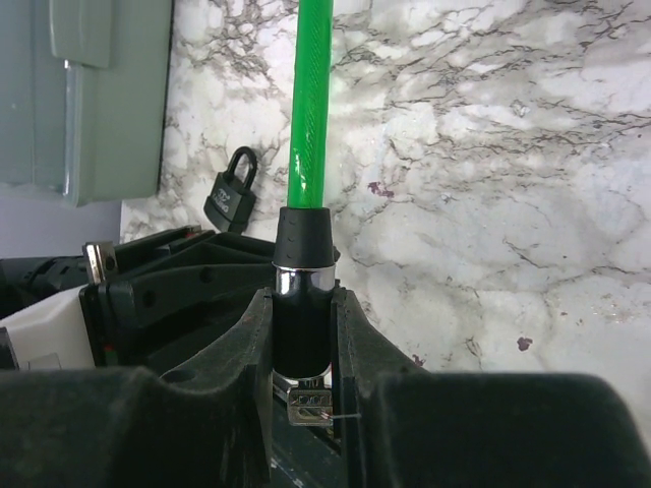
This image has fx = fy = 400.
<question>Would you say pixel (270, 350) sits under 0.056 meters away from the camera? Write 1 for yes and 0 for no.</question>
<answer>0</answer>
<question>nearer the camera? pixel (370, 94) or pixel (167, 423)</question>
<answer>pixel (167, 423)</answer>
<question>depth from camera for pixel (500, 164)
(Unit: m) Round it.</question>
<answer>0.25</answer>
<question>What distance is pixel (230, 66) from the camera at? (Unit: m) Round it.</question>
<answer>0.43</answer>
<question>Pixel (481, 134) is less than 0.6 meters from camera, true? Write 1 for yes and 0 for no.</question>
<answer>1</answer>
<question>Tell me the distance between the camera and pixel (535, 154). (Unit: m) Round it.</question>
<answer>0.23</answer>
<question>Judging from the image, how far is pixel (370, 94) from pixel (500, 164)? (Unit: m) Round it.</question>
<answer>0.12</answer>
